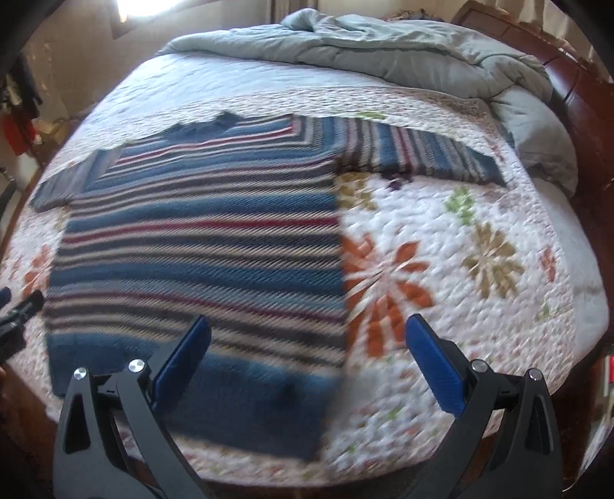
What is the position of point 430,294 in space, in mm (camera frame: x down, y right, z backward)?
(50, 146, -253)

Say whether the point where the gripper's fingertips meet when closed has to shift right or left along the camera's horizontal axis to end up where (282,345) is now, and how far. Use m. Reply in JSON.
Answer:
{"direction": "left", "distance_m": 0.027}

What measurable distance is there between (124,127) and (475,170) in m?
0.908

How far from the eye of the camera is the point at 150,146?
38.1 centimetres

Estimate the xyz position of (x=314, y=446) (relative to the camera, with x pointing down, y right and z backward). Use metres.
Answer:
(0.191, 0.006, -0.176)

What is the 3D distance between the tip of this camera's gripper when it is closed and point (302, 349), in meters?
0.109

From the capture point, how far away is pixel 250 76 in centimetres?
60.3

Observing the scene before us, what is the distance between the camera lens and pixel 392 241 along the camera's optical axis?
0.927 feet

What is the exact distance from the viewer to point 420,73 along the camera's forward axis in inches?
18.84

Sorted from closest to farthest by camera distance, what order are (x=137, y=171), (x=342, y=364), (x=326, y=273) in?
(x=342, y=364), (x=326, y=273), (x=137, y=171)

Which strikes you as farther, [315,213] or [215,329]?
[315,213]

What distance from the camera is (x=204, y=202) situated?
11.82 inches

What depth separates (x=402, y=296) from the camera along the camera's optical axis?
25.3 cm

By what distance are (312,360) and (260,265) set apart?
117 mm

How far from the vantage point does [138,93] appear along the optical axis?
0.607m

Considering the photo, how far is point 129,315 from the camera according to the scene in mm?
221

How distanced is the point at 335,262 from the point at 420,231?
0.130 meters

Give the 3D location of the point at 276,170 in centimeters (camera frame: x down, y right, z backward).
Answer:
(-11.9, -4.6, -32.7)

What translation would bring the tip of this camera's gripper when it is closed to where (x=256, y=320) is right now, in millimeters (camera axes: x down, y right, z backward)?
(33, -54, -103)

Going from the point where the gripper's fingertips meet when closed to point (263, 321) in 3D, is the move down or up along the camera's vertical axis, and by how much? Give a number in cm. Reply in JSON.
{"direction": "down", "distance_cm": 3.4}

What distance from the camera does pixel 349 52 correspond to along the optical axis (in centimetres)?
54.9

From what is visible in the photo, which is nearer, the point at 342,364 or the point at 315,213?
the point at 342,364

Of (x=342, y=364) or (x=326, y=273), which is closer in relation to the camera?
(x=342, y=364)

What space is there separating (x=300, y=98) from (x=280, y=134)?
198 millimetres

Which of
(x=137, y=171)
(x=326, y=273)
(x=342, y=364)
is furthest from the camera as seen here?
(x=137, y=171)

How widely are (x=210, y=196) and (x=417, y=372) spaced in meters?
0.345

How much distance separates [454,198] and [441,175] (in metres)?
0.048
